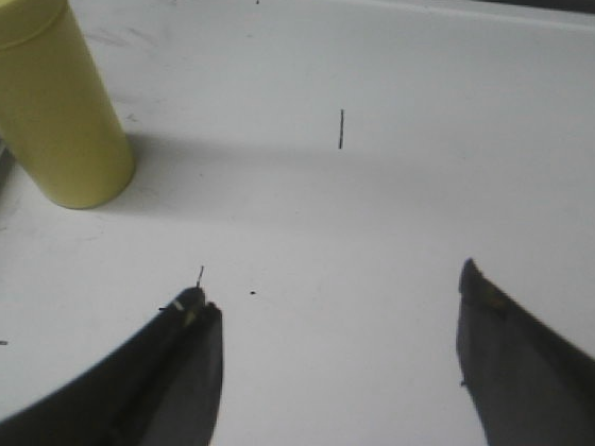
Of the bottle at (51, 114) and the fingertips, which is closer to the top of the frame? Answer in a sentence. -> The bottle at (51, 114) is nearer the top of the frame than the fingertips.
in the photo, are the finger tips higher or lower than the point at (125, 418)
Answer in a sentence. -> The finger tips are higher in the photo.
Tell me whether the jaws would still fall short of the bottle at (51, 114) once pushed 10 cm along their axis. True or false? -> true
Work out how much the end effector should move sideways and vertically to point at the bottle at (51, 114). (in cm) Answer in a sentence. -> The gripper is lined up with the bottle at (51, 114) once it moves 14.5 cm left and 0.7 cm up.
